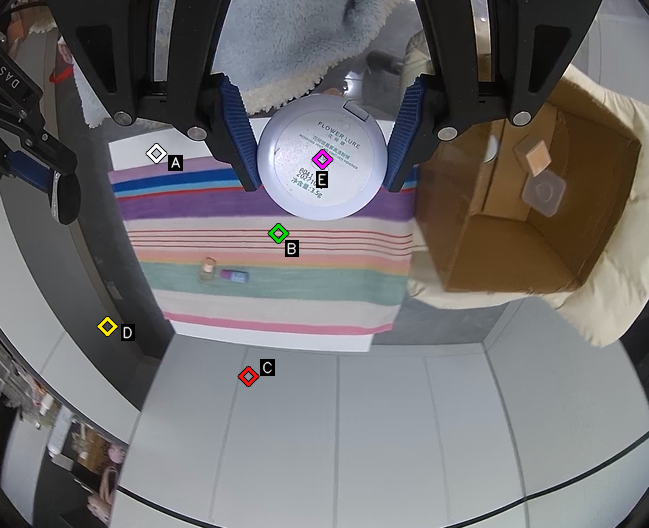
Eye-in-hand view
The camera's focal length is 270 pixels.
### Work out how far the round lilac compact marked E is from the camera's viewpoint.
106 millimetres

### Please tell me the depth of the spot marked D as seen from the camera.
1294 millimetres

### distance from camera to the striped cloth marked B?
470 millimetres

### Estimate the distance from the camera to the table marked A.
376 millimetres

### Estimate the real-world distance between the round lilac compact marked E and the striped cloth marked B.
373 millimetres

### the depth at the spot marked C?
1183 millimetres

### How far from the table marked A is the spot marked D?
1588 millimetres

